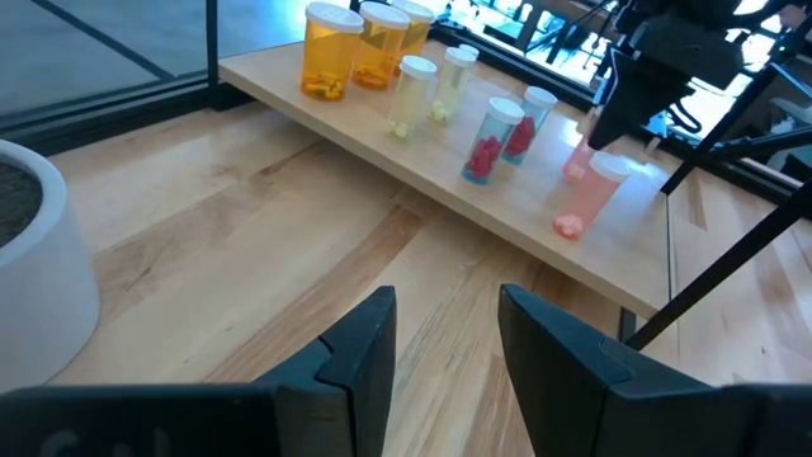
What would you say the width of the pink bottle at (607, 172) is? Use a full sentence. The span of the pink bottle at (607, 172) from edge to edge is 0.8 in.
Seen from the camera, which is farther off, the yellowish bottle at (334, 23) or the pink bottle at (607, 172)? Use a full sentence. Between the yellowish bottle at (334, 23) and the pink bottle at (607, 172), the one lying at greater depth is the yellowish bottle.
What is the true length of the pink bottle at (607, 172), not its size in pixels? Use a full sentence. The estimate for the length of the pink bottle at (607, 172) is 2.5 in.
